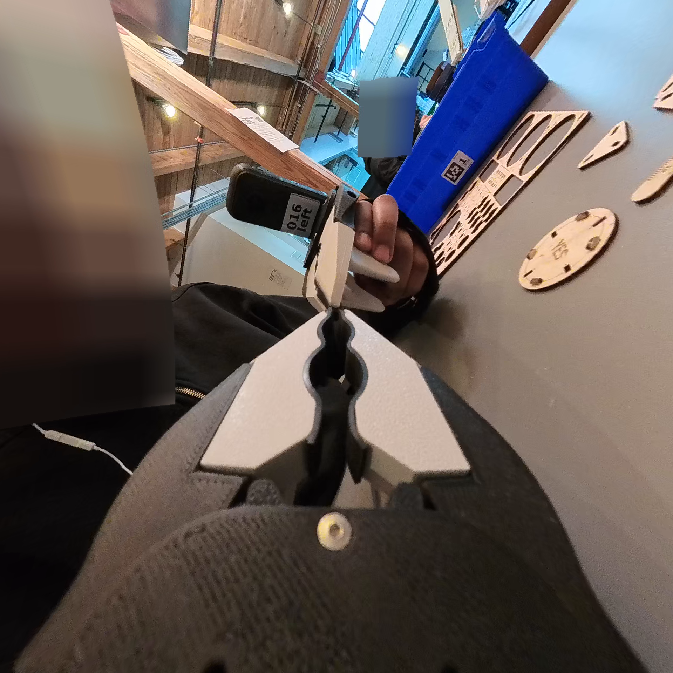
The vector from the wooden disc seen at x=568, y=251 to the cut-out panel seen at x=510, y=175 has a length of 8 inches.
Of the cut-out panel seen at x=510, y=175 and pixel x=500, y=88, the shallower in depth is the cut-out panel seen at x=510, y=175.
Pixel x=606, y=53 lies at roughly 10 inches from the camera.
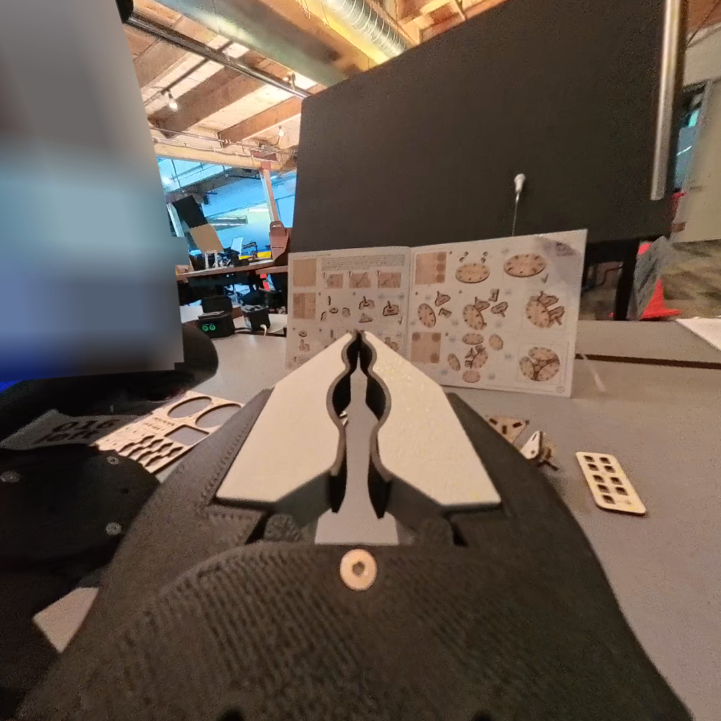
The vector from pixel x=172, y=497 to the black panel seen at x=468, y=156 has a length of 18 inches.
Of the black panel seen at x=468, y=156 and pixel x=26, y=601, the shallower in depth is pixel x=26, y=601.
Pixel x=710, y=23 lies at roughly 156 inches from the camera.
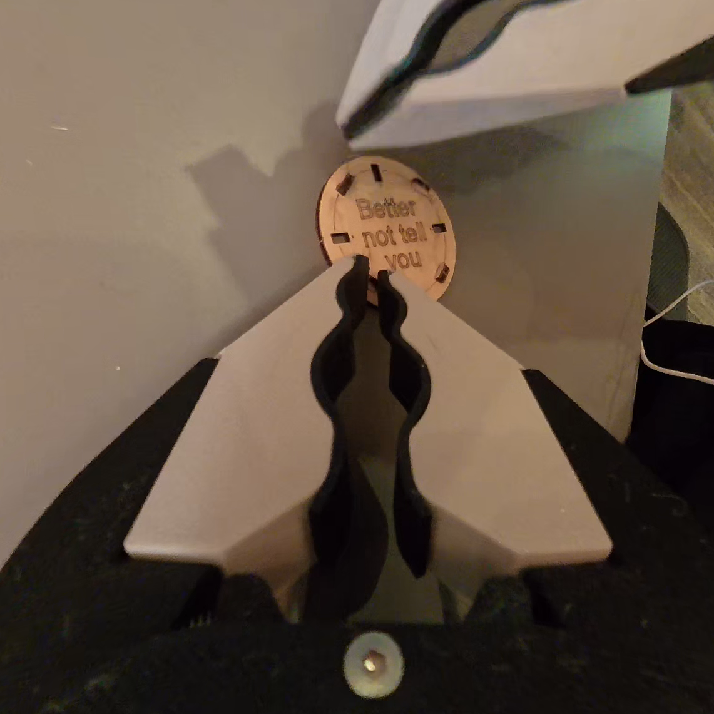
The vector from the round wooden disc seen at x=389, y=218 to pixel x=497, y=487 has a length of 4 inches.
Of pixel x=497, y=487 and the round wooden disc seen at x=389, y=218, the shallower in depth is pixel x=497, y=487.
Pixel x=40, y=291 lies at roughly 4 inches from the camera.
